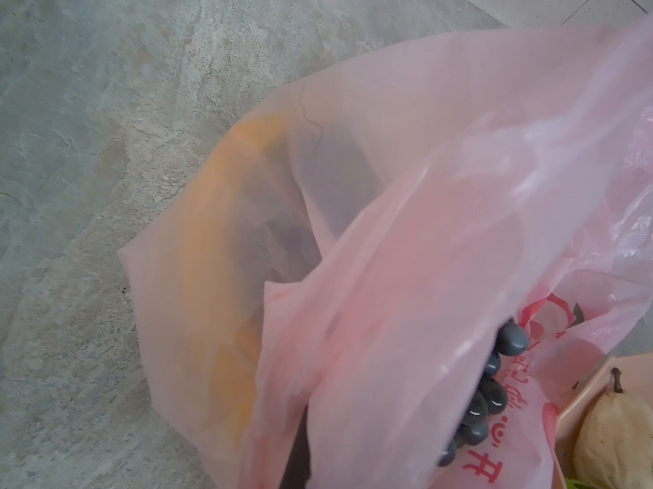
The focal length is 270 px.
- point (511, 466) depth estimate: 128 millimetres
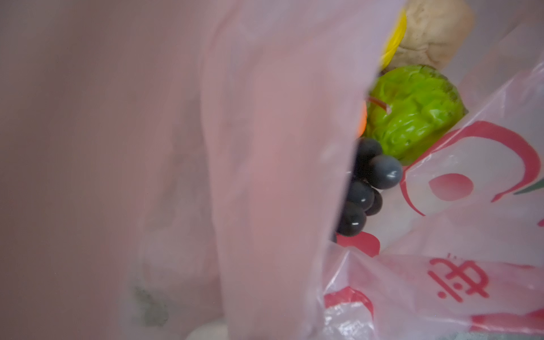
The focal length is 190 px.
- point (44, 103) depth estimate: 106 millimetres
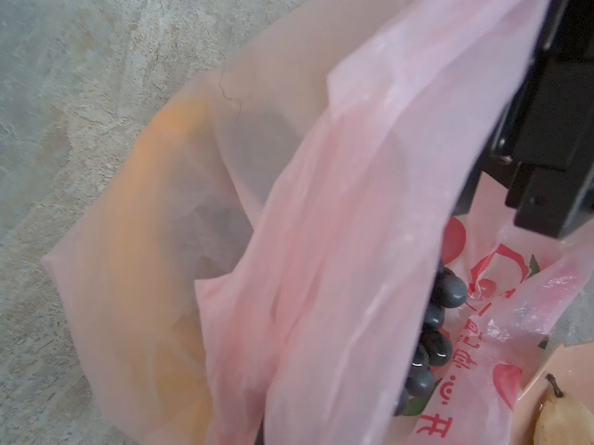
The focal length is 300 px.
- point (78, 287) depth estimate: 143 millimetres
